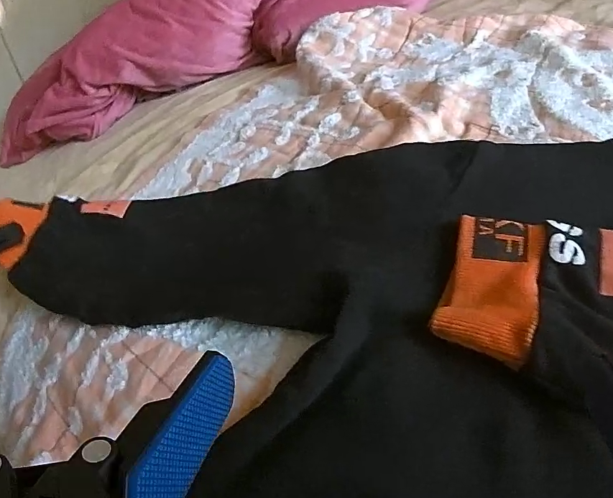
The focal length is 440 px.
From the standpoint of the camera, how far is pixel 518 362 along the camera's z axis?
0.176 meters

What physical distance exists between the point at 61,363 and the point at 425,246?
0.863ft

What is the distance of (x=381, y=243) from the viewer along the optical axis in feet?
0.819

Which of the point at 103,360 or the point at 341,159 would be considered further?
the point at 341,159

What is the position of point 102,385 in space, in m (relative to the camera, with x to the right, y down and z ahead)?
(-0.133, 0.084, 0.250)

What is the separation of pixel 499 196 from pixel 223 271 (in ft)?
0.574

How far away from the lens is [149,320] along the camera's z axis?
0.265 meters

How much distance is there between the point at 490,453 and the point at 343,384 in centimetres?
7.2

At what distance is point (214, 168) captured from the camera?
1.290ft

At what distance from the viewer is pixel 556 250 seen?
0.207 metres

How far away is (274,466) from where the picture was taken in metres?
0.177

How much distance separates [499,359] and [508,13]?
1.916 feet

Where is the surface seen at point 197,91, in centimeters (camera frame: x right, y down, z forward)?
(-15.7, -21.0, 56.7)

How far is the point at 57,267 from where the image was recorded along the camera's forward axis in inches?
12.31

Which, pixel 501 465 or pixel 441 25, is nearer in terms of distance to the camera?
pixel 501 465

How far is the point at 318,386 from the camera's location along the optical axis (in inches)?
7.64

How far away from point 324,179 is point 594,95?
269 millimetres

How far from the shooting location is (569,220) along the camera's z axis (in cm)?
22.3

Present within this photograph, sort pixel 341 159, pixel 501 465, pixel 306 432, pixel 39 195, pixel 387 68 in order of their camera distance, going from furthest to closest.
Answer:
pixel 39 195 > pixel 387 68 > pixel 341 159 > pixel 306 432 > pixel 501 465

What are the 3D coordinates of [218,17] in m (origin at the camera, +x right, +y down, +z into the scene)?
(-0.135, -0.308, 0.537)

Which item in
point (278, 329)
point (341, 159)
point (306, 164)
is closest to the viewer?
point (278, 329)

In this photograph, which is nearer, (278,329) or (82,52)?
(278,329)

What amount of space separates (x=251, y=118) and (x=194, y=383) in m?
0.372
